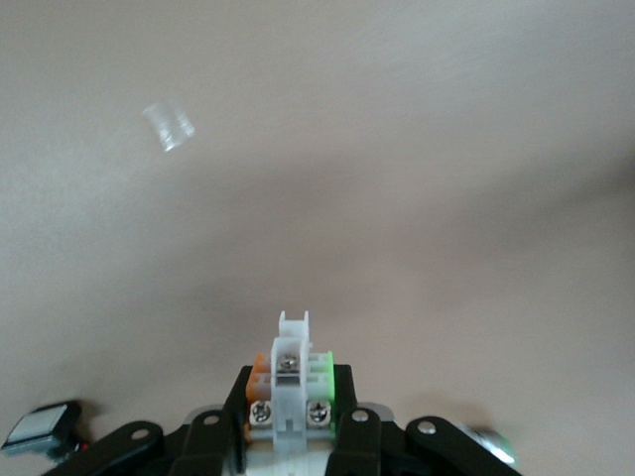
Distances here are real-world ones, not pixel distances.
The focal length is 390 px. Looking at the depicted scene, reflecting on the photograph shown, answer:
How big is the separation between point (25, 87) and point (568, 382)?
0.459 metres

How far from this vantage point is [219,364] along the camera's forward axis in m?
0.319

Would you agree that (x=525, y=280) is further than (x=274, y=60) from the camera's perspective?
Yes

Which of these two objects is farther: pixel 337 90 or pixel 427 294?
pixel 427 294

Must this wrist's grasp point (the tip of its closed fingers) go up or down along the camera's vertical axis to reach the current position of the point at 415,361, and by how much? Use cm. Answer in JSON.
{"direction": "down", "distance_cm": 3.5}

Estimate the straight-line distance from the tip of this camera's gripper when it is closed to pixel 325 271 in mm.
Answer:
132

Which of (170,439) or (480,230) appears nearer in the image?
(170,439)

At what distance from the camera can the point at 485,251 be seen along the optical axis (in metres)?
0.279

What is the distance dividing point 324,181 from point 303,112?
1.89 inches

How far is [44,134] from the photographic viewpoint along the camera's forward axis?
0.858ft

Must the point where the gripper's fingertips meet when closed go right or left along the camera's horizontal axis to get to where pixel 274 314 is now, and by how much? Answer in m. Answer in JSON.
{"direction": "left", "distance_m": 0.026}

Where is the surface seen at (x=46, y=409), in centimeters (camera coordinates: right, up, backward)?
(-24.6, -15.0, -34.2)

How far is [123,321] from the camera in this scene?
30.9cm

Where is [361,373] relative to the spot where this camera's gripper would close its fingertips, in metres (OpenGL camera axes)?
(0.044, -0.046, -0.154)

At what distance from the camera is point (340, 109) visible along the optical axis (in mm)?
250

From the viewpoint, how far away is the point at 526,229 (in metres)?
0.273

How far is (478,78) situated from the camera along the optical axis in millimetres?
241

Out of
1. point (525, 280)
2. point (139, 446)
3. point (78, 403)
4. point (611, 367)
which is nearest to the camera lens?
point (139, 446)

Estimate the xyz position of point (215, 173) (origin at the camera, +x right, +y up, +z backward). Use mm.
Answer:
(-73, 48, -267)

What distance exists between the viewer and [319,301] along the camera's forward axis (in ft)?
0.975

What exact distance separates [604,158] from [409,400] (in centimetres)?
23.4

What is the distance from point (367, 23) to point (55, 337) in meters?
0.339

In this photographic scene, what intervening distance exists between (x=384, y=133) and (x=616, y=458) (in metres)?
0.354

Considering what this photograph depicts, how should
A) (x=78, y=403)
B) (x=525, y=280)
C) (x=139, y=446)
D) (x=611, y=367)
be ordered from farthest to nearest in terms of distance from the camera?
(x=78, y=403) > (x=611, y=367) > (x=525, y=280) > (x=139, y=446)

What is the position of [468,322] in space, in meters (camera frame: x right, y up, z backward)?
(0.116, -0.063, -0.300)

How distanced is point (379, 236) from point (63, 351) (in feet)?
0.917

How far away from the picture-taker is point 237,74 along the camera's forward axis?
0.245 metres
